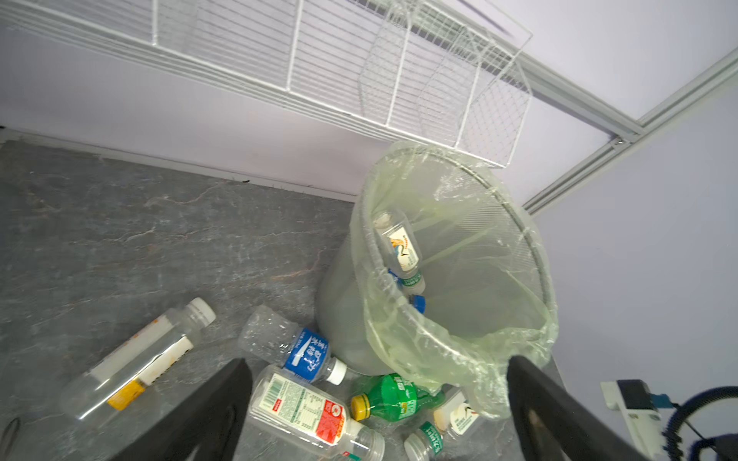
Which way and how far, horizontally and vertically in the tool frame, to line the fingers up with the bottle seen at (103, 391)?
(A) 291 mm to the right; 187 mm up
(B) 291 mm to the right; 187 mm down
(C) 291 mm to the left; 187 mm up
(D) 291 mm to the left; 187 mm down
(D) 291 mm to the left; 187 mm down

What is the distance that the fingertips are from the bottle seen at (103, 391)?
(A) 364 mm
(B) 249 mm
(A) 364 mm

